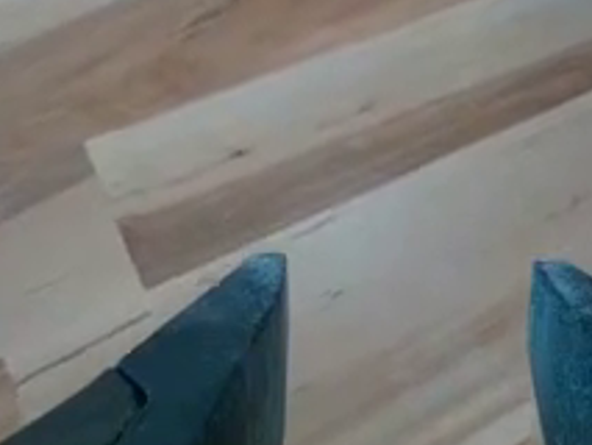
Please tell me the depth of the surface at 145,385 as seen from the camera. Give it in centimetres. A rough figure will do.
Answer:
Around 7 cm.
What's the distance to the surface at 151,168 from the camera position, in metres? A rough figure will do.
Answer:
Around 0.25 m.
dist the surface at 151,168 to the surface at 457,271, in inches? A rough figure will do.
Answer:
Around 4 in.
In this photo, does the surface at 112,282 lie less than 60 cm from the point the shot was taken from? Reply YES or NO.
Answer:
YES.
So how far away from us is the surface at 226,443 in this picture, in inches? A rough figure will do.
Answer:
Around 3 in.
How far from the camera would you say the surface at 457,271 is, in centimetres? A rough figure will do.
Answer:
Around 28 cm.
